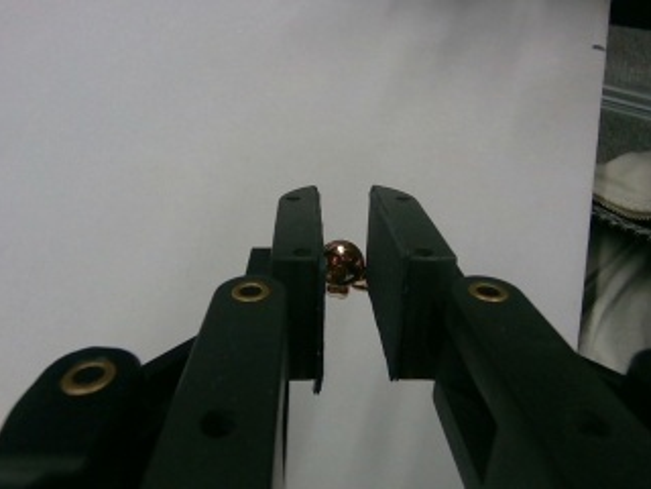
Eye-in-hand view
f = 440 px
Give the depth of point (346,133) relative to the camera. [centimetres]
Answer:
About 20.4 cm
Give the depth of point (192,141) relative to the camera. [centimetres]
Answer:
About 20.2 cm
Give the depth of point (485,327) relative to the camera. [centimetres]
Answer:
About 6.7 cm
